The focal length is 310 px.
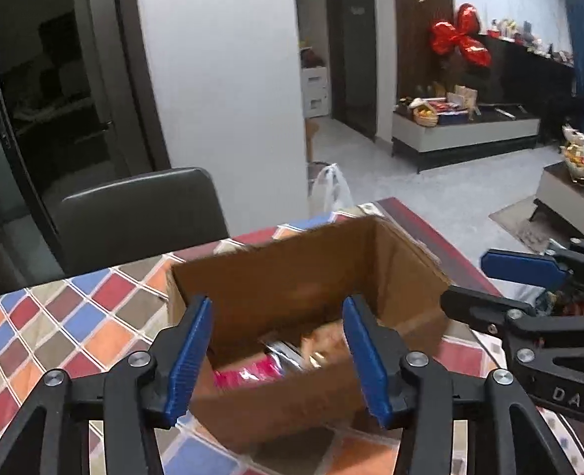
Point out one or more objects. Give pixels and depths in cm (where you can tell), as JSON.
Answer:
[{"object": "open cardboard box", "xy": [306, 283], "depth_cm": 34.8}, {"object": "checkered tablecloth", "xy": [48, 332], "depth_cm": 37.2}, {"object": "pink packet", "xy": [246, 377]}]

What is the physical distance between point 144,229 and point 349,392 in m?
0.50

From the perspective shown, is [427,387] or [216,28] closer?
[427,387]

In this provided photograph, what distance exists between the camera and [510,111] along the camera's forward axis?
7.724ft

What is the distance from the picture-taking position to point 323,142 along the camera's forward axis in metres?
2.74

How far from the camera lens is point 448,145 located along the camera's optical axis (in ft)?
6.88

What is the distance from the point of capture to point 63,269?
134.1cm

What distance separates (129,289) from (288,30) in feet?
3.57

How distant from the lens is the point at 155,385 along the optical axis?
71mm

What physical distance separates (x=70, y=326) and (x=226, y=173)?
99.6 cm

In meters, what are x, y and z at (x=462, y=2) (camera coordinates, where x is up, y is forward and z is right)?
(1.979, 1.732, 1.514)

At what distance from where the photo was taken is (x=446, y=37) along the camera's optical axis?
5.839ft

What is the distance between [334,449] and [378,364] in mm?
258

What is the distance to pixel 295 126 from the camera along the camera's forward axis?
1.27 metres

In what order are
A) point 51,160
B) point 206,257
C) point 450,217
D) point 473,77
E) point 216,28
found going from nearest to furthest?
point 206,257 → point 216,28 → point 51,160 → point 450,217 → point 473,77

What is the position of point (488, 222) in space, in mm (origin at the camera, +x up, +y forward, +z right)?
(80, 1652, 1252)

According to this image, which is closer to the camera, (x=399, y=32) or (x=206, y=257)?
(x=206, y=257)

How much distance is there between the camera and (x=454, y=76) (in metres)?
2.06
